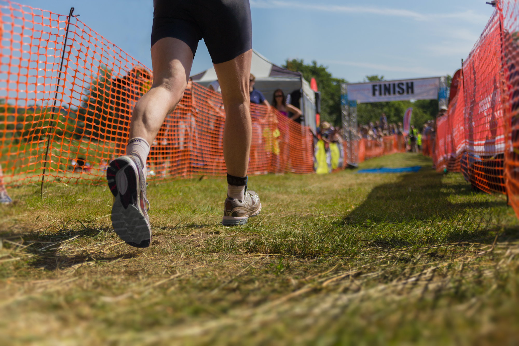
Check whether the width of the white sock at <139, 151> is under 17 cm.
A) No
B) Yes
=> B) Yes
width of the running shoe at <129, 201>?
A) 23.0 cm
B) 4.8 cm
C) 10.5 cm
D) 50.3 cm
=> C) 10.5 cm
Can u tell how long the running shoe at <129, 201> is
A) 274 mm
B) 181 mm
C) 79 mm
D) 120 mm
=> A) 274 mm
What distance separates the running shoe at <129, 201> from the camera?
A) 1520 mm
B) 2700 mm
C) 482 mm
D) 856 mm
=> A) 1520 mm
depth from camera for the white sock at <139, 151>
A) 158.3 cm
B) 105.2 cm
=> A) 158.3 cm
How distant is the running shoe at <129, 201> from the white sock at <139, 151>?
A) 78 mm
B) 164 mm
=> B) 164 mm
